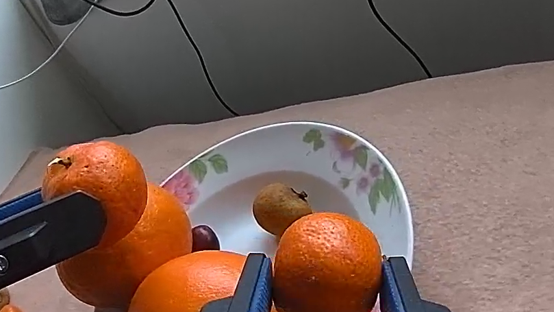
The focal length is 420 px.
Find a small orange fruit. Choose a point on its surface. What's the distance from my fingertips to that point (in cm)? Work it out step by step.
Where the fingertips would meet: at (324, 277), depth ≈ 12.9 cm
Small orange fruit: at (327, 265), depth ≈ 10.9 cm
Ahead = object depth - fingertip depth = 10.9 - 12.9 = -2.0 cm
Right of the fingertips ≈ 0.1 cm
Down from the fingertips ≈ -0.9 cm
Total distance = √(ahead² + right² + down²) = √((-2.0)² + 0.1² + (-0.9)²) = 2.2 cm
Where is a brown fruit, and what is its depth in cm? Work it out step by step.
Location: (278, 206)
Opposite edges: (257, 222), (299, 191)
Span in the image = √((299 - 257)² + (222 - 191)²) = 52 px
Physical span ≈ 2.7 cm
Distance from the camera = focal length × physical span / span in the image = 420 × 2.7 / 52 = 21.8 cm
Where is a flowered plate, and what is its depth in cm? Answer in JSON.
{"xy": [343, 175], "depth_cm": 21.0}
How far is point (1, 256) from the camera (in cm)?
9.0
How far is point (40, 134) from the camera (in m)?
0.52
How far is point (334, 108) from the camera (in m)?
0.29
